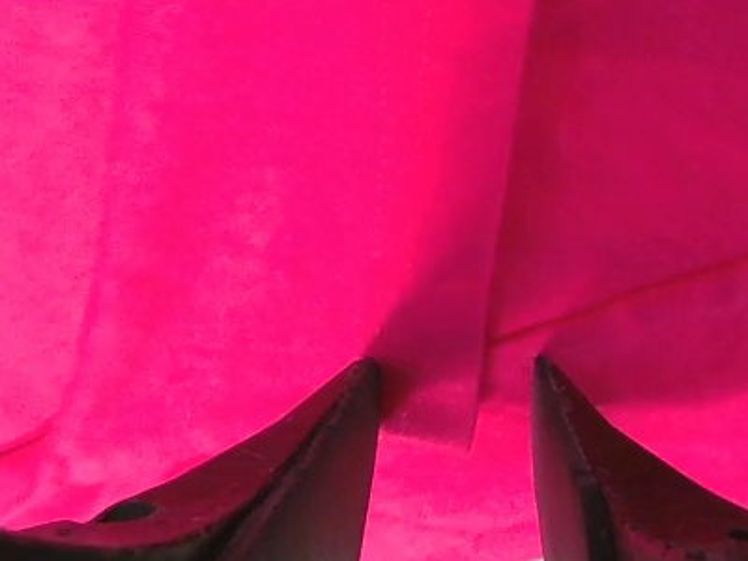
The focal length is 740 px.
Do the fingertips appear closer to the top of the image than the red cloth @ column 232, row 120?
No
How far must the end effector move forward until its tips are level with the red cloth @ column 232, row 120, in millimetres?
19 millimetres
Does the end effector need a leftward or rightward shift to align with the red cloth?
Left
